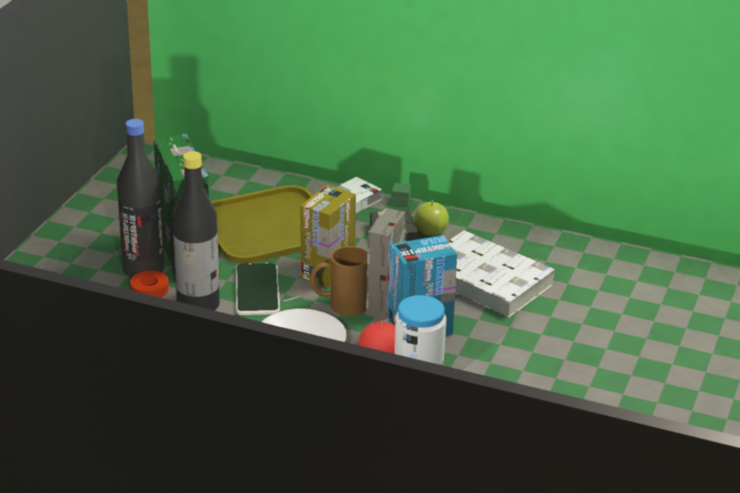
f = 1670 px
please estimate depth for the tray @ (260,223)
(Unit: meters) Roughly is fine.
=> Approx. 3.2 meters
in the picture how much farther away the cube @ (401,194) is than the surface at (476,379)
(Unit: meters) Roughly is fine.
=> Approx. 1.3 meters
From where this photo was taken, how far away is the bottle @ (196,240), in meters? Roughly is fine.
=> Approx. 2.9 meters
